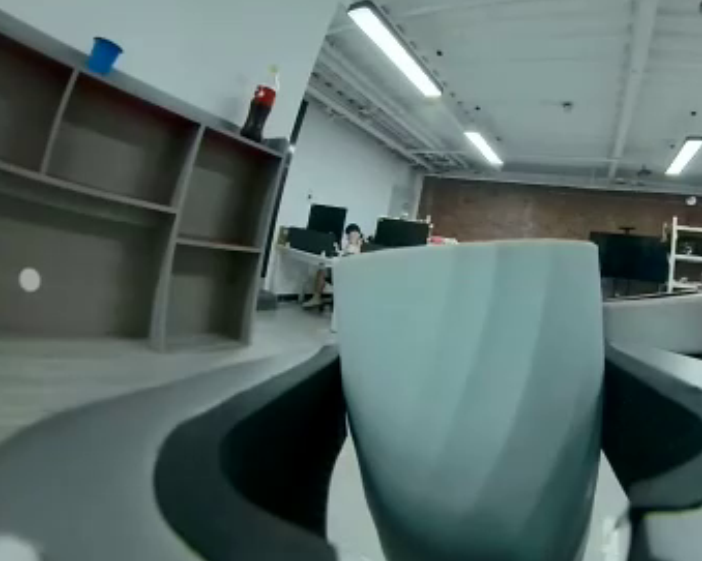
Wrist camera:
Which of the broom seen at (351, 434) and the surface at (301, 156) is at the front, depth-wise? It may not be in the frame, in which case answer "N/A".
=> N/A
Find any cup and give the pixel. It may not be in the frame, in which case answer "N/A".
=> (471, 444)
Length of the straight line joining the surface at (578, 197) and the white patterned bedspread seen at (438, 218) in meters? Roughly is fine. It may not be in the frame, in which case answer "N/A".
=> N/A
In this picture, how far from the camera is the surface at (297, 56) in meters? Roughly is fine.
=> 1.0 m
